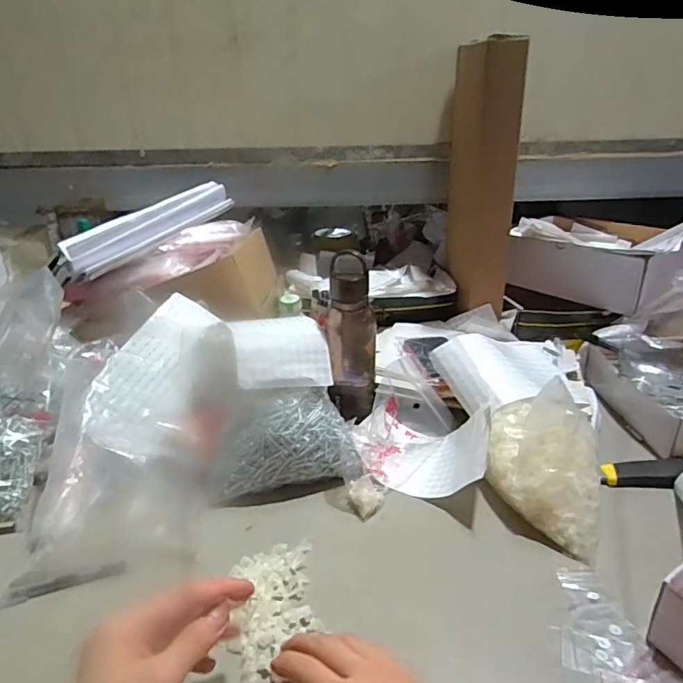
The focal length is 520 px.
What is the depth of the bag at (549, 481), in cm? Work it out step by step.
Edge pixels: (560, 376), (551, 542)
True size ≈ 18.3 cm
Apparent size = √((560 - 551)² + (542 - 376)²) = 166 px
Depth = focal length × true size / apparent size = 520 × 18.3 / 166 = 57.3 cm
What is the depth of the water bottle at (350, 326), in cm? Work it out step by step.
Edge pixels: (350, 250), (350, 420)
True size ≈ 22.2 cm
Apparent size = 420 - 250 = 170 px
Depth = focal length × true size / apparent size = 520 × 22.2 / 170 = 67.9 cm
